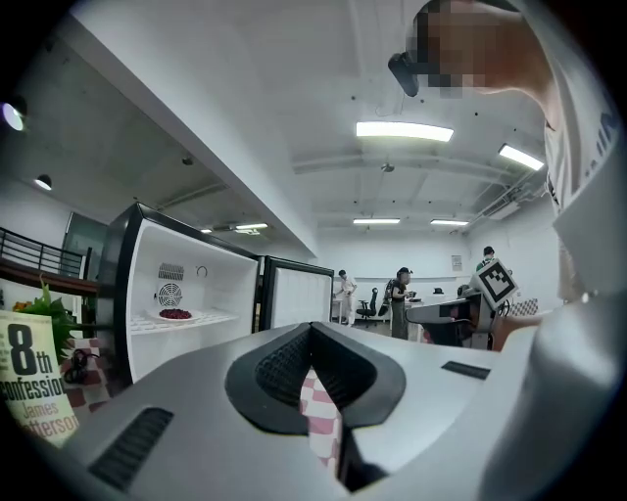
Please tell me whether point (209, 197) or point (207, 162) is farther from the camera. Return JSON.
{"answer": "point (209, 197)"}
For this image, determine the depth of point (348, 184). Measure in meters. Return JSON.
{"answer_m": 3.19}
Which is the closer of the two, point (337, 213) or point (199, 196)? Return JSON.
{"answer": "point (199, 196)"}
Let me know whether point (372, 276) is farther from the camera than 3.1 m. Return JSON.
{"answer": true}
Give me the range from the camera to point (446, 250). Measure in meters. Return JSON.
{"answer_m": 4.02}
